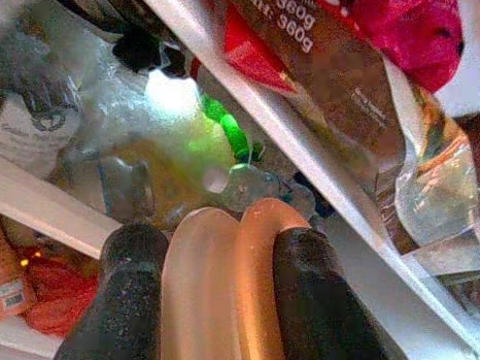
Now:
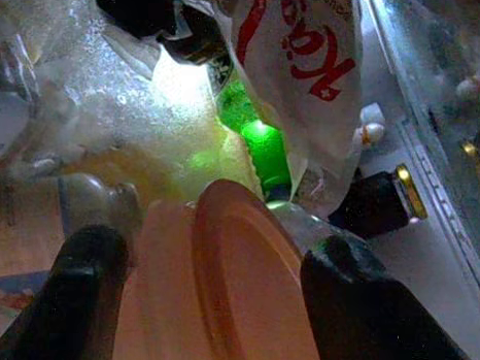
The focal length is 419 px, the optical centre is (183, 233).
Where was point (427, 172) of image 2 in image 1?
hidden
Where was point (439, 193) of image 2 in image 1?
hidden
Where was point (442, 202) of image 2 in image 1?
hidden
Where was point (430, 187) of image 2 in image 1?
hidden
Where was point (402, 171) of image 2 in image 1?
hidden
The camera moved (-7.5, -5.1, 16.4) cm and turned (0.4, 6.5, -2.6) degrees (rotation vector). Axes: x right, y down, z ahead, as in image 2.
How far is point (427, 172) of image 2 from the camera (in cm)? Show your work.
Same point in image 1: hidden, so can't triangulate
Depth by eye: about 61.0 cm
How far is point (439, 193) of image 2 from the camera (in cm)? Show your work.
Same point in image 1: hidden, so can't triangulate
Depth by eye: about 58.7 cm
